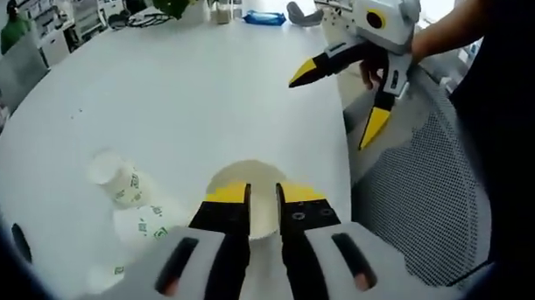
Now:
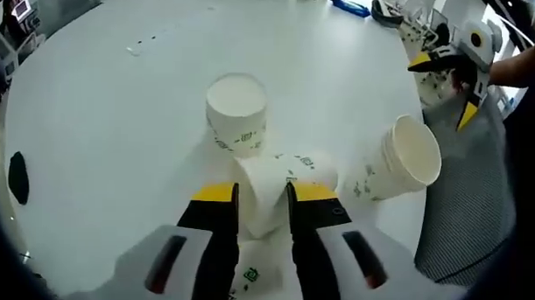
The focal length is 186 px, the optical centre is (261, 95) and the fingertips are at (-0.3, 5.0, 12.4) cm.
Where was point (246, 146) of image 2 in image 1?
[127, 200]
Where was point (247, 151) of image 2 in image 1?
[129, 203]
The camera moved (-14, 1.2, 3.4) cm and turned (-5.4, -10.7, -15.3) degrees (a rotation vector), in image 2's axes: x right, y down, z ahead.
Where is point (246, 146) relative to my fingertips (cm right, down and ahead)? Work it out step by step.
Match in image 1: (127, 200)
Lens distortion: too large to triangulate
Depth by eye ≈ 16.8 cm
Right of the camera ≈ -1.4 cm
Down from the camera ≈ 4.8 cm
From the fingertips = (right, down, depth) − fingertips = (-1.4, 4.8, 16.8) − (-0.3, 5.0, 12.4) = (-1.1, -0.2, 4.4) cm
If I closed now, would that point be between the fingertips? no
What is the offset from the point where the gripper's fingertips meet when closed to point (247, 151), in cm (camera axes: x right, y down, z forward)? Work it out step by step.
Match in image 1: (129, 203)
Lens distortion: too large to triangulate
Depth by eye ≈ 17.5 cm
Right of the camera ≈ -1.4 cm
Down from the camera ≈ 5.5 cm
From the fingertips = (right, down, depth) − fingertips = (-1.4, 5.5, 17.5) − (-0.3, 5.0, 12.4) = (-1.1, 0.5, 5.1) cm
If I closed now, would that point be between the fingertips? no
